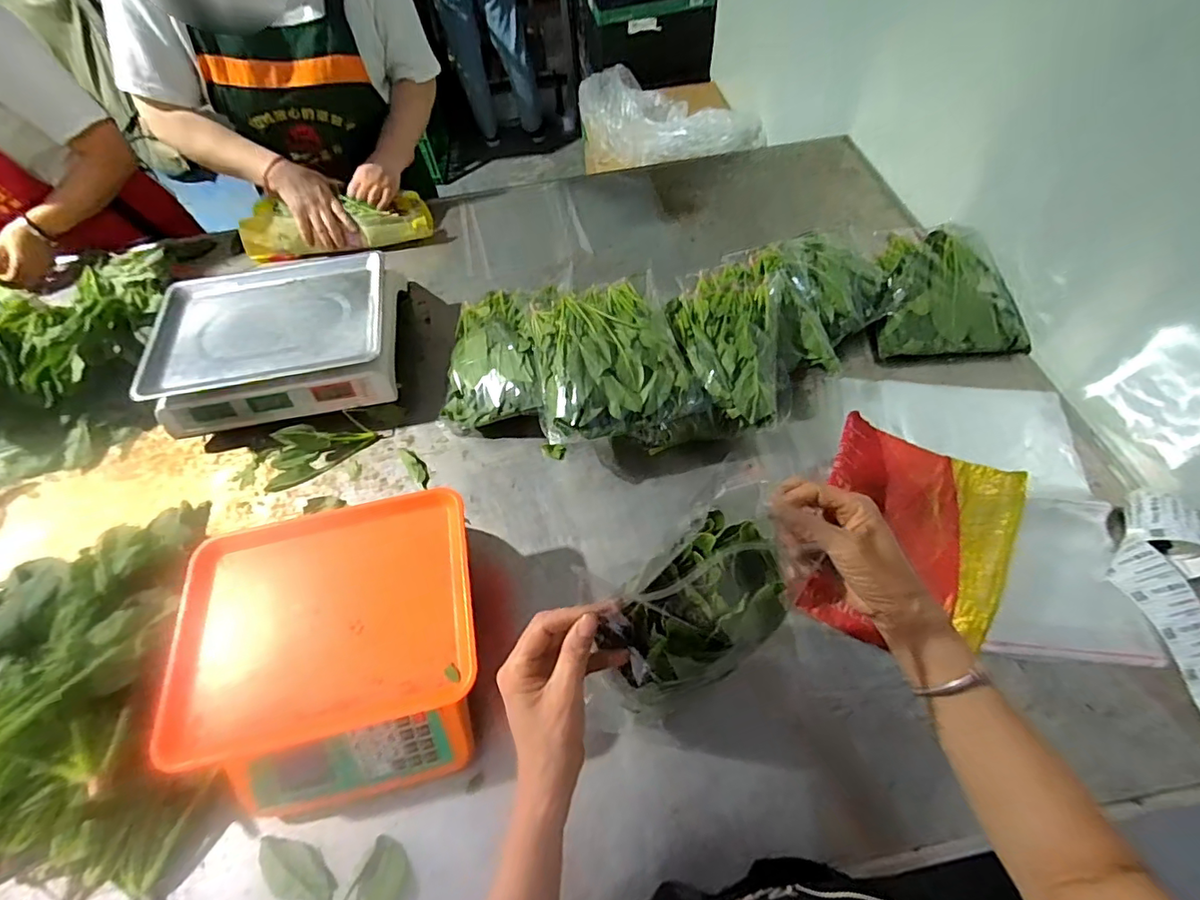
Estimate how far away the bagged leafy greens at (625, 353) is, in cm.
73.4
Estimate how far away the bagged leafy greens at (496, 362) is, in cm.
82.1
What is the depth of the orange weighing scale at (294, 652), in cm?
57.8
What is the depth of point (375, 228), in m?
0.986
